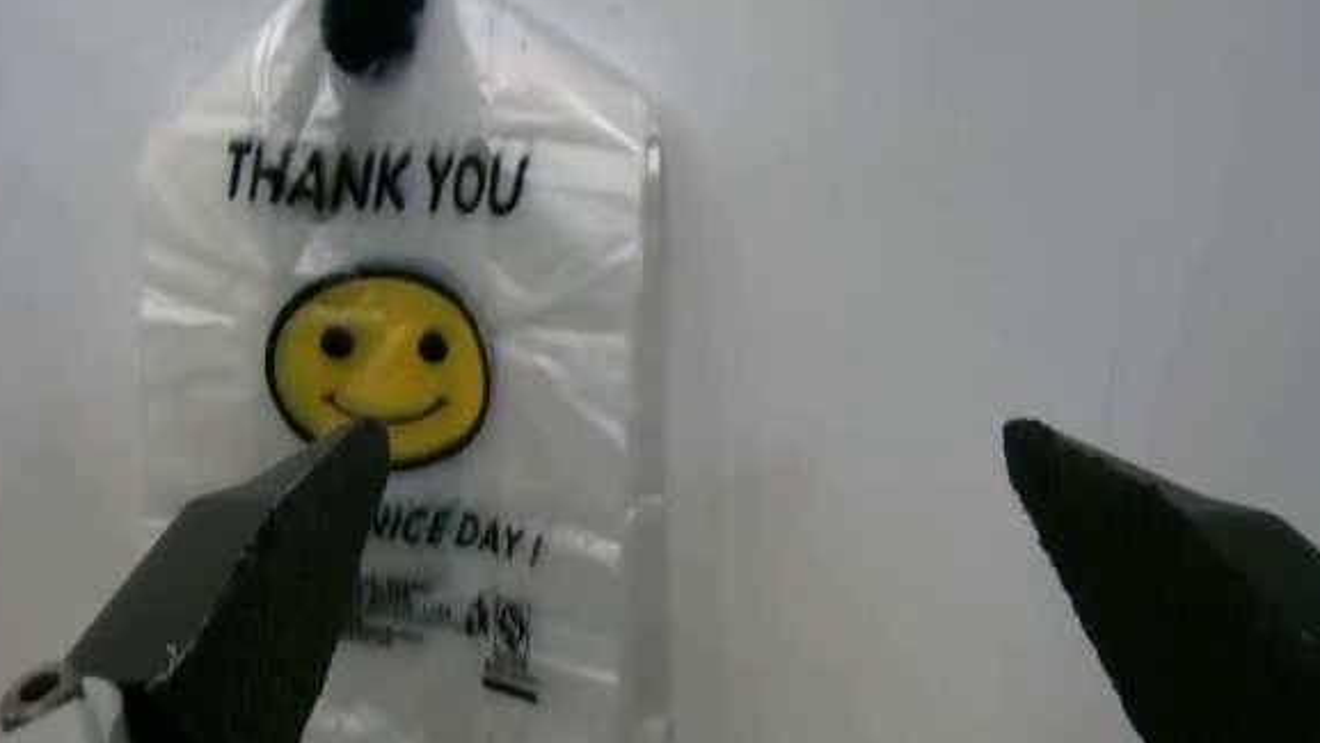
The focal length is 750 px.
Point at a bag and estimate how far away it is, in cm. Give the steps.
Pixel: (419, 424)
Endpoints: (144, 401), (657, 396)
Size in the image = √((657 - 144)² + (401 - 396)²) = 513 px
True size ≈ 30.9 cm
Distance from the camera = focal length · true size / size in the image = 750 · 30.9 / 513 = 45.2 cm
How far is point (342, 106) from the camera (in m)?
0.41
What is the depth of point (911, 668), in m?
0.43
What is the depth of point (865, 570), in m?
0.43
